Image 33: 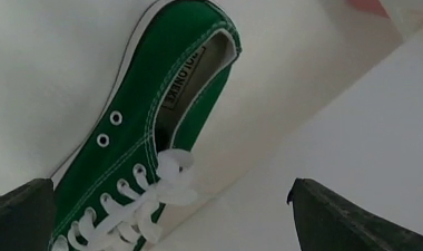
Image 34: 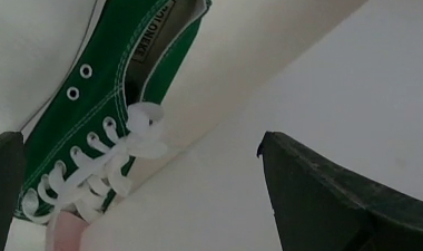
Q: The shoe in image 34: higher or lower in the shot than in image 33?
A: Higher
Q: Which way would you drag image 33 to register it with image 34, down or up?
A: Up
